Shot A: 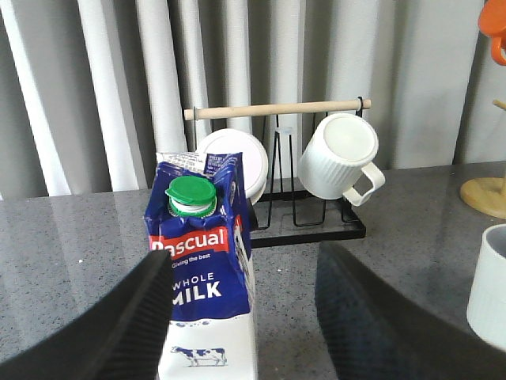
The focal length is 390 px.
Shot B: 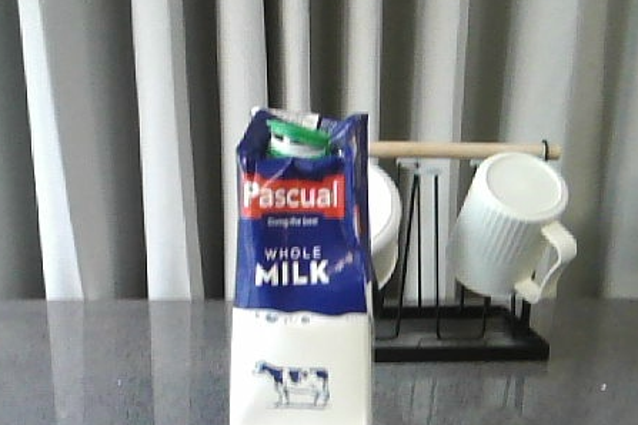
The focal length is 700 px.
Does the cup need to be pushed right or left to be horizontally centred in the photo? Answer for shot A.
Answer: Left
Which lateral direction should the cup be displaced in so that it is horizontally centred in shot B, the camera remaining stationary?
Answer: Left
